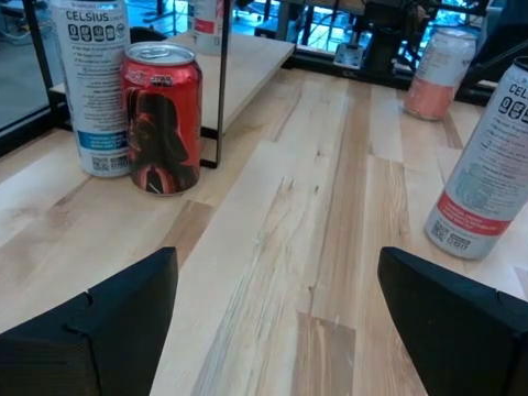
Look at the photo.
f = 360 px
The separation between the fingertips and the red can @ (161, 116) measures 207 mm.
For the TCP to aim directly at the white can @ (94, 81), the required in-plane correction is 132 mm left and 49 mm up.
Looking down the gripper's axis, the fingertips are behind the white can @ (94, 81) by 200 mm.
